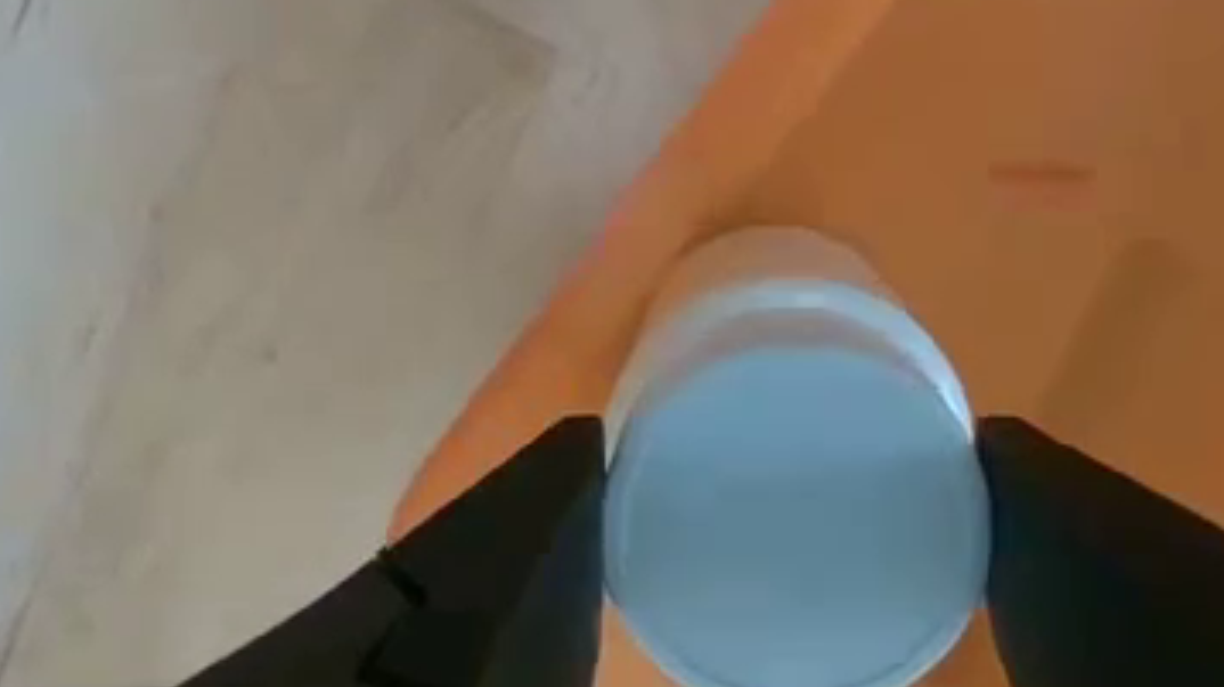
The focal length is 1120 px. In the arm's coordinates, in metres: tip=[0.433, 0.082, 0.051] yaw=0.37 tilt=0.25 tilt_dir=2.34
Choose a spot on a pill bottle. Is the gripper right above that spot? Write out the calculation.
Pill bottle: at (794, 517)
Where the gripper would land: (815, 482)
Offset right in the picture ≈ -0.002 m
Offset up in the picture ≈ -0.002 m
Picture right, in the arm's axes = (cos(yaw), sin(yaw)) = (cos(0.37), sin(0.37)) = (0.932, 0.362)
Picture up, in the arm's axes = (-sin(yaw), cos(yaw)) = (-0.362, 0.932)
Move = offset right × picture right + offset up × picture up = -0.002 × (0.932, 0.362) + (-0.002) × (-0.362, 0.932) = (-0.001, -0.003) m
Goal = tip + move = (0.433, 0.082) + (-0.001, -0.003) = (0.432, 0.079) m
Length of the move = √((-0.001)² + (-0.003)²) = 0.003 m
Lined up (within 0.02 m)? 0.003 < 0.02, so yes
